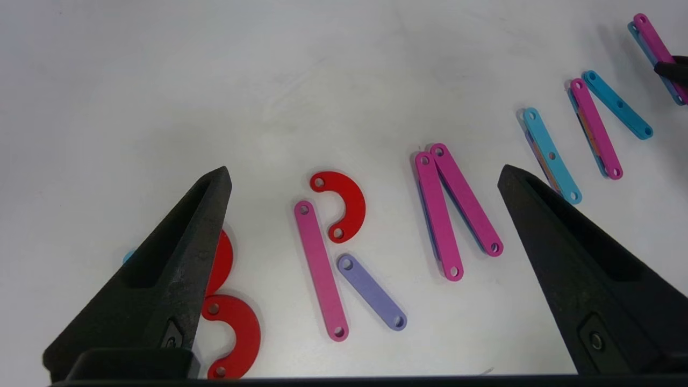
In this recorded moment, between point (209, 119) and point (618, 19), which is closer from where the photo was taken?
point (209, 119)

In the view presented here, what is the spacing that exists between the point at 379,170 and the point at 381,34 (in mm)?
154

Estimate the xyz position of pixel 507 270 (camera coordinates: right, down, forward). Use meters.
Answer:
(0.175, 0.083, 0.360)

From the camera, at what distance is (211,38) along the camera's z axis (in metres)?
0.332

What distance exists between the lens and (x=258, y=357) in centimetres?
29.2

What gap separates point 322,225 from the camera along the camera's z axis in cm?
32.4

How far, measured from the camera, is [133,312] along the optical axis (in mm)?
69

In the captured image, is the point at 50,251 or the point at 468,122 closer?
the point at 50,251

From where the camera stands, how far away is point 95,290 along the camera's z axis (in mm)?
274

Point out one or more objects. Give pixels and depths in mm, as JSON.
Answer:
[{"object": "bars", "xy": [470, 200], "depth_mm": 351}]

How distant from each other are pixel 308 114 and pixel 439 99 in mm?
147

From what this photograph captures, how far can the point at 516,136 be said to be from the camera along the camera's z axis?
39.2cm

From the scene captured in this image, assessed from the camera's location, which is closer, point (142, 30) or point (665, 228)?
point (142, 30)

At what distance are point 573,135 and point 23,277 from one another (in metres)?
0.559

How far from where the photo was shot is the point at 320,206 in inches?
12.86

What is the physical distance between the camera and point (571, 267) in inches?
3.36

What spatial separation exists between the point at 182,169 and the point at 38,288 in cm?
13.8

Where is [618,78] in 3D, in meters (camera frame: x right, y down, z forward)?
(0.362, -0.146, 0.446)
